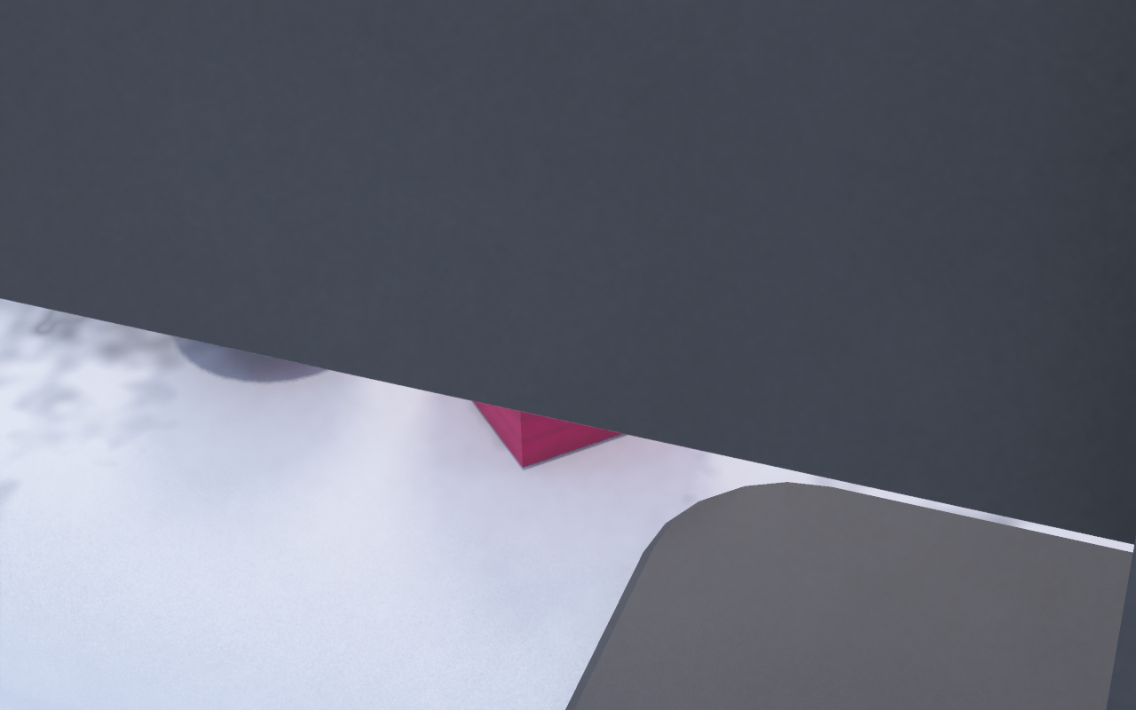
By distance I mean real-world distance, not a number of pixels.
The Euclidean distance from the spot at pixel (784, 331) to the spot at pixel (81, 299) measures 9.6 centimetres.
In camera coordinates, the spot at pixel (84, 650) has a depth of 38.8 centimetres.
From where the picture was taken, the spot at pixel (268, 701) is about 37.8 centimetres away.
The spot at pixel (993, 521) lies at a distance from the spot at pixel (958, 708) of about 5.6 centimetres.
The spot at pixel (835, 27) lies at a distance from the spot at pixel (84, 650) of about 19.6 centimetres.
